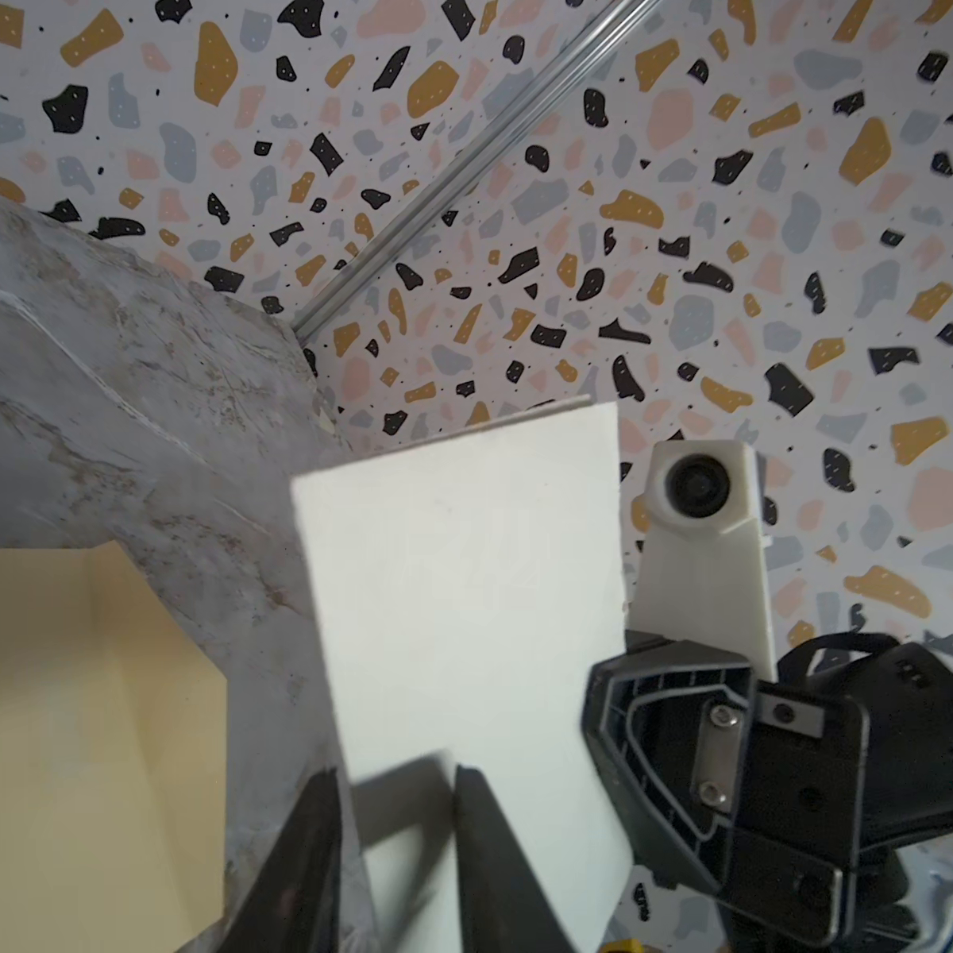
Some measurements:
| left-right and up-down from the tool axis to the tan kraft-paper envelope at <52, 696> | left: 18 cm and down: 13 cm |
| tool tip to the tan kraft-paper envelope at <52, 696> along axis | 15 cm |
